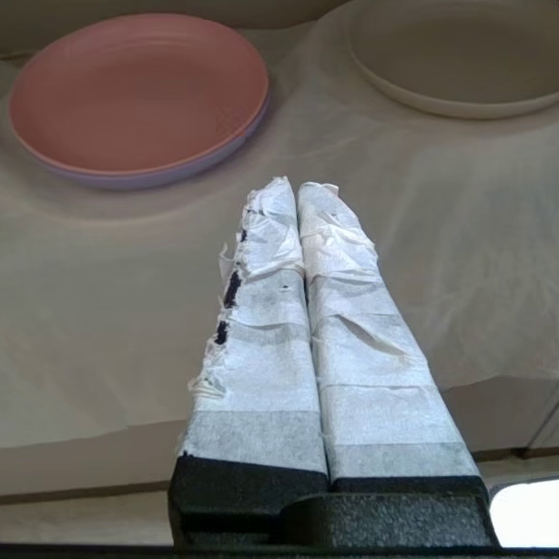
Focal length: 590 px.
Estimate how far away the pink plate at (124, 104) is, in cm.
44.6
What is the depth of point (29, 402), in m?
0.480
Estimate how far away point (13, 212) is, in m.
0.385
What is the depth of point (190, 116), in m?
0.458
